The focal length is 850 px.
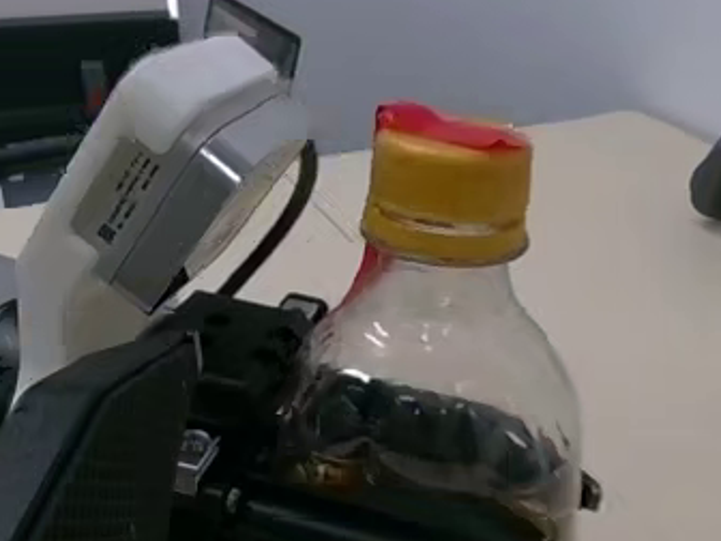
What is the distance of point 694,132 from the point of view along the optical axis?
0.77 metres

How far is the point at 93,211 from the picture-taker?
0.15 m

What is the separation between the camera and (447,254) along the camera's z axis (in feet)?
0.49

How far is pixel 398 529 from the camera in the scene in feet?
0.49

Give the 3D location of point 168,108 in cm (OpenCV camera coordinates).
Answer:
(-3.0, -2.6, 13.8)

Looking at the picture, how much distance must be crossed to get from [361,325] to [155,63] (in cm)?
5.9

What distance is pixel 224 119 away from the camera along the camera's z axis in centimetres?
14.4

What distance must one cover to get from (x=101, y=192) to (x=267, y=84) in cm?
3.4

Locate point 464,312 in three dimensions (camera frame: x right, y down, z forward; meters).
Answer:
(0.019, 0.007, 0.156)

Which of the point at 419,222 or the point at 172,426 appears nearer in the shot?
the point at 172,426

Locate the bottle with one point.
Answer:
[443,408]

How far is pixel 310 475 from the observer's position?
157 mm

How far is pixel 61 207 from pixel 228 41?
0.139 feet

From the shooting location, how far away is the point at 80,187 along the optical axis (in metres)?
0.15

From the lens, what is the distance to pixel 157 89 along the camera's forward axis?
138 millimetres

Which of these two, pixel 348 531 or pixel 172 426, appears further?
pixel 348 531

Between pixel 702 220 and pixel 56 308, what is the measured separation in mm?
547
